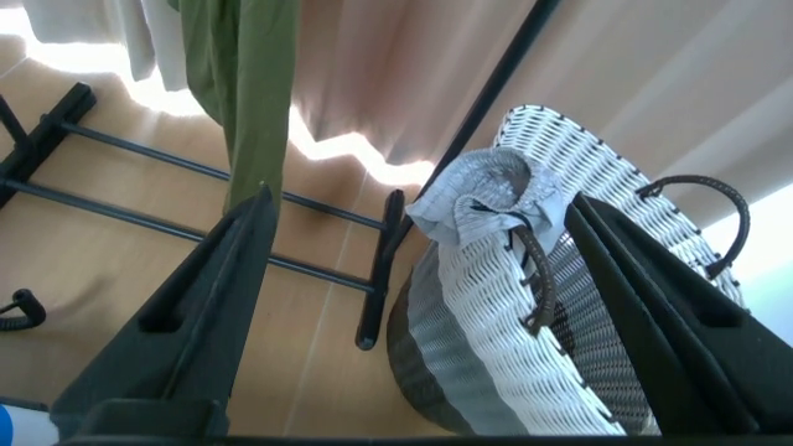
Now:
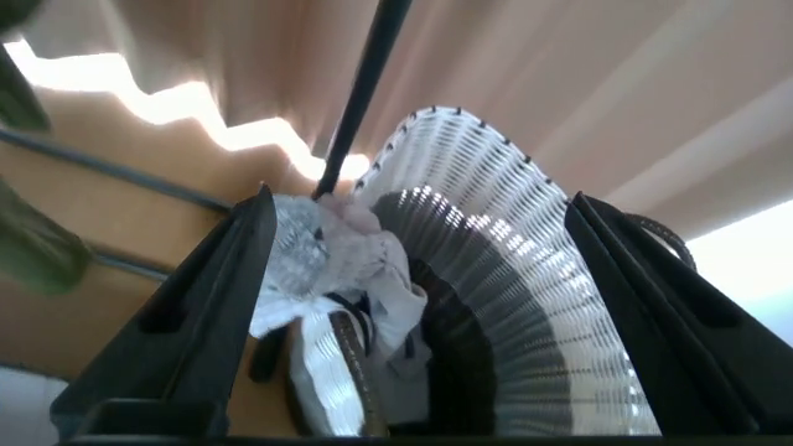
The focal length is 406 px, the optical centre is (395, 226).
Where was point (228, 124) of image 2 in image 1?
[313, 139]
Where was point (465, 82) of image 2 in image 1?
[521, 93]
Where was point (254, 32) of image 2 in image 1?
[350, 59]
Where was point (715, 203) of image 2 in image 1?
[738, 187]
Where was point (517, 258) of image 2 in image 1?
hidden
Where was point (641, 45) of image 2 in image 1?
[667, 55]
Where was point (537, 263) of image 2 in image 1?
hidden
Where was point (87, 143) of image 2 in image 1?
[207, 154]
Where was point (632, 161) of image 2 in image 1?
[662, 155]
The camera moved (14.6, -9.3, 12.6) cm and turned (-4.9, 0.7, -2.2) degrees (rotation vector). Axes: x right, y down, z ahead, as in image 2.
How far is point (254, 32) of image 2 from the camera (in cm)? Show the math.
In image 1: (350, 59)
Lens distortion: small
Corrected for the turn = (350, 59) rotated by (4.9, -0.7, 2.2) degrees = (350, 15)
Parallax in x = 350 - 254 = 96 px
Pixels from centre = 350 - 395 = -45 px
Depth = (focal length · move right - pixels from centre · move ahead) / parallax = (406 · 14.6 - (-45) · 12.6) / 96 = (5927.6 - (-567)) / 96 = 6494.6 / 96 = 67.7 cm
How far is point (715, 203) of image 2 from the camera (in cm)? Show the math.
In image 1: (738, 187)
Lens distortion: small
Corrected for the turn = (738, 187) rotated by (4.9, -0.7, 2.2) degrees = (735, 165)
Parallax in y = 165 - 203 = -38 px
Pixels from centre = 165 - 226 = -61 px
Depth = (focal length · move down - pixels from centre · move ahead) / parallax = (406 · (-9.3) - (-61) · 12.6) / (-38) = (-3775.8 - (-768.6)) / (-38) = -3007.2 / (-38) = 79.1 cm
